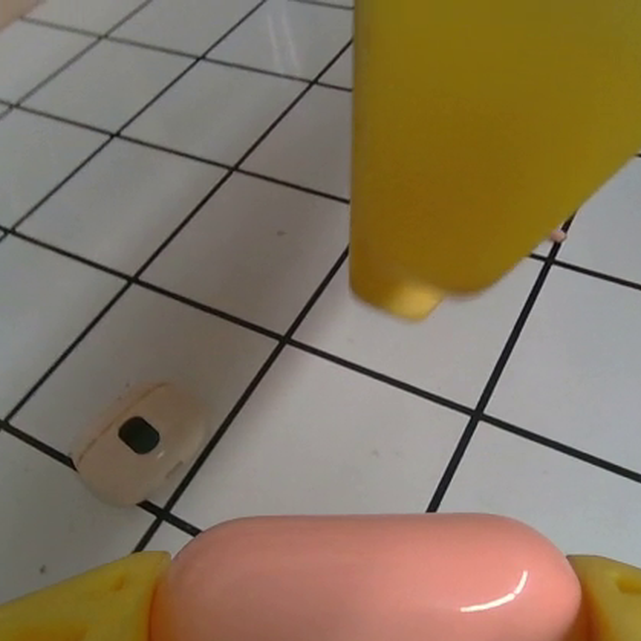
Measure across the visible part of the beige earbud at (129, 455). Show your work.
Real span ≈ 5.5 cm
Endpoints: (93, 492), (189, 396)
Apparent span = sqrt((189 - 93)^2 + (492 - 396)^2) = 136 px
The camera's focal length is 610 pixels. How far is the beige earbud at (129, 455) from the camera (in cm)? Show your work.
Distance = focal length * real span / apparent span = 610 * 5.5 / 136 = 24.7 cm
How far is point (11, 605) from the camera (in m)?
0.073
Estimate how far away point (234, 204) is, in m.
0.358
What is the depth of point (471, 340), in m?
0.289
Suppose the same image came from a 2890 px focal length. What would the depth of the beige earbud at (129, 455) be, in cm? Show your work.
Distance = focal length * real span / apparent span = 2890 * 5.5 / 136 = 116.9 cm
